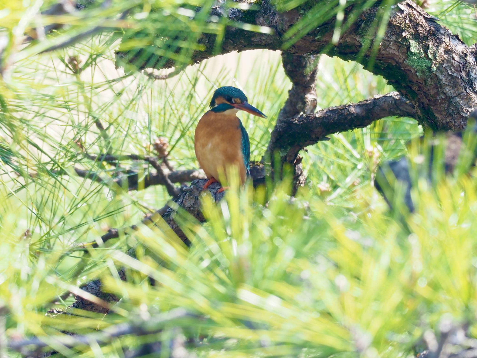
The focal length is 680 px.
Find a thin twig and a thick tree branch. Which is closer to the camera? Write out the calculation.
Thin twig: pixel (163, 177), depth ≈ 79.5 cm
Thick tree branch: pixel (335, 122), depth ≈ 71.1 cm
Comparison: 71.1 < 79.5
Answer: thick tree branch
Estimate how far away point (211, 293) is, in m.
0.445
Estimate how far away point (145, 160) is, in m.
0.778
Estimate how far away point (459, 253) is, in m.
0.427
